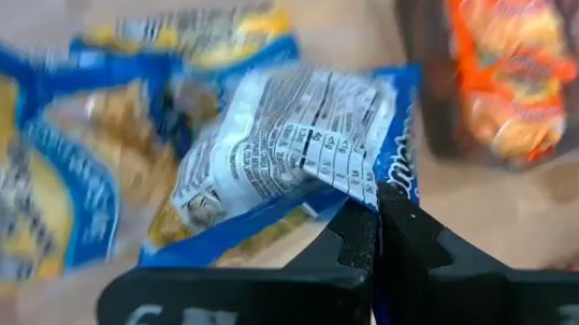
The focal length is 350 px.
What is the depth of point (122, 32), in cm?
19.7
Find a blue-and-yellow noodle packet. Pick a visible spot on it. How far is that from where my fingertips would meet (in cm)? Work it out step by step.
Where the fingertips would meet: at (371, 196), depth ~ 11.0 cm
Blue-and-yellow noodle packet: at (84, 165), depth ~ 16.8 cm
Ahead = object depth - fingertip depth = 16.8 - 11.0 = 5.8 cm
Right of the fingertips ~ -13.4 cm
Down from the fingertips ~ -0.4 cm
Total distance = sqrt(ahead**2 + right**2 + down**2) = sqrt(5.8**2 + (-13.4)**2 + (-0.4)**2) = 14.6 cm
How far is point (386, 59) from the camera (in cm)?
32.4
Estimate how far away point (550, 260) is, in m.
0.41
